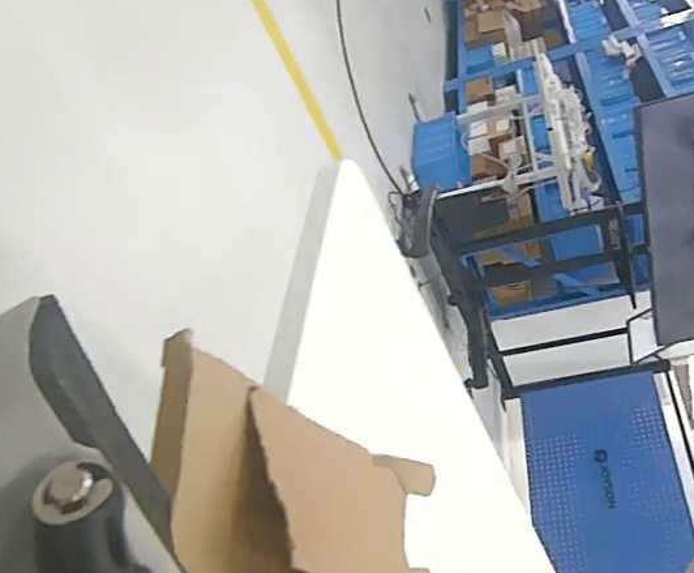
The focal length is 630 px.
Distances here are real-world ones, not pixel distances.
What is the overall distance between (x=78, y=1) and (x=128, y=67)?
5.23 inches

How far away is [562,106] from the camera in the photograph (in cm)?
289.6

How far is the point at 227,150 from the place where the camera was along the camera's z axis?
1522 mm

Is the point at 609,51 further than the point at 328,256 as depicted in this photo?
Yes

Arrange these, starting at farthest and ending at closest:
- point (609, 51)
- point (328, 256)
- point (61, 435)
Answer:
point (609, 51) → point (328, 256) → point (61, 435)

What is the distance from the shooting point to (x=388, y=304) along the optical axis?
0.40 m

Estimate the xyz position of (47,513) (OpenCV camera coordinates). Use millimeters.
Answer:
(-37, 28, 81)

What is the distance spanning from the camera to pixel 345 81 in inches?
96.20

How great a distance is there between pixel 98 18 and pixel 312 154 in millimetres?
878

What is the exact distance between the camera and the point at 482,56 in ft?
15.89

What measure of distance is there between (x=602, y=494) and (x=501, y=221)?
1917mm

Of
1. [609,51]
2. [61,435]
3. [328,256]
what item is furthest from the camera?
[609,51]

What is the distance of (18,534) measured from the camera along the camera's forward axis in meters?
0.08

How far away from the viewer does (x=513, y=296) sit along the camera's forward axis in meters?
3.61

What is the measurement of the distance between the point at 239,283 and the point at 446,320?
6.284 ft

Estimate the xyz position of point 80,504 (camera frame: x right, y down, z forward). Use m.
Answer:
(-0.033, 0.027, 0.082)

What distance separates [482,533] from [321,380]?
319 millimetres

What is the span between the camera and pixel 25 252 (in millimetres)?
944

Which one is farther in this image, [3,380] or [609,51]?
[609,51]

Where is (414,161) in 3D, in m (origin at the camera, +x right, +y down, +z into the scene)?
(0.345, -0.642, 3.229)

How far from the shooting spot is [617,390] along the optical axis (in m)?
3.96

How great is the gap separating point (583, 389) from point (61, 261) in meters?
3.77
